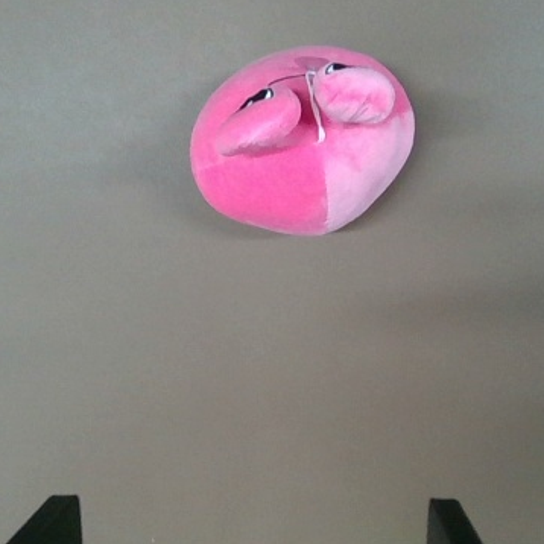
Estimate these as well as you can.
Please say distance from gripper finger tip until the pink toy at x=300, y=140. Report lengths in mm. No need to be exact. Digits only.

323

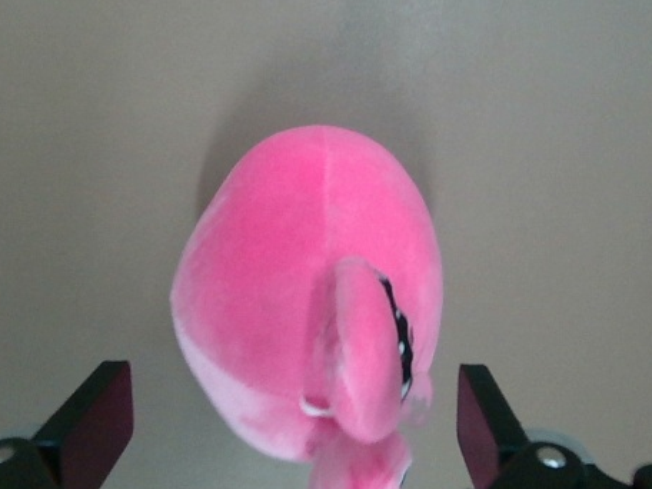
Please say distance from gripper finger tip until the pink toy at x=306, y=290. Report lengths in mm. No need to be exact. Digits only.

64

